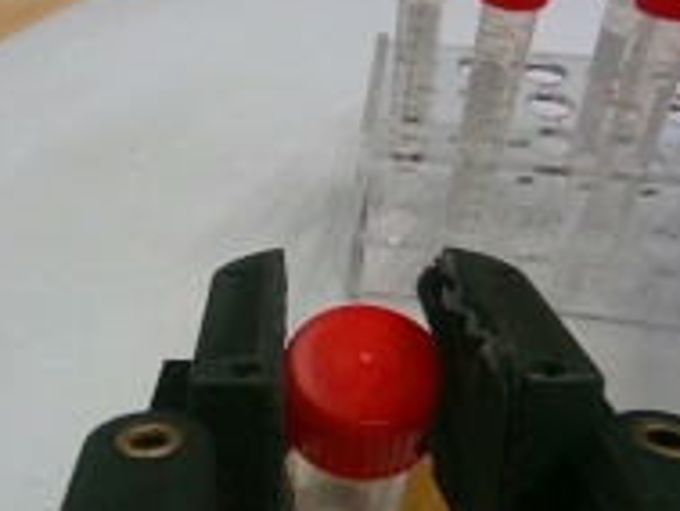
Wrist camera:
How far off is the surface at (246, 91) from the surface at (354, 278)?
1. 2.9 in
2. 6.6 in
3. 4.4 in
2. 6.6 in
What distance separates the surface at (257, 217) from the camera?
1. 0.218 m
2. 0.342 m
2. 0.342 m
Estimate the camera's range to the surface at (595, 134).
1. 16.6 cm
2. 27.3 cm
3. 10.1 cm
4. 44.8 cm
2. 27.3 cm
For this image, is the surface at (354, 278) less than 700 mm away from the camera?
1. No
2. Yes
2. Yes
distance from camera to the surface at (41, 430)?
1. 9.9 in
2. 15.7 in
1. 9.9 in
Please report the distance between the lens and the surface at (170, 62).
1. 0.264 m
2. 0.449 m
2. 0.449 m
